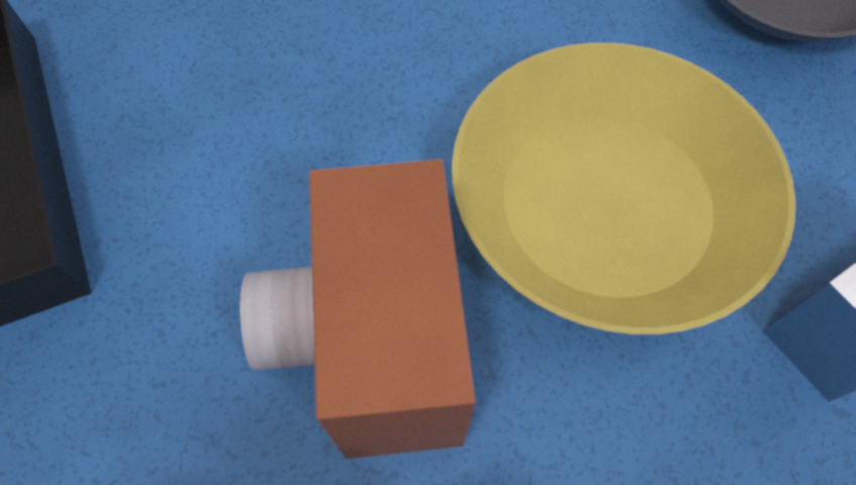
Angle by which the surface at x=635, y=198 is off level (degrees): 0
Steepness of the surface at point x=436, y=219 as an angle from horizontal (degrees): 0
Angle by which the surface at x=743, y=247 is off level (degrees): 48
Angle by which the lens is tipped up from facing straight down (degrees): 26
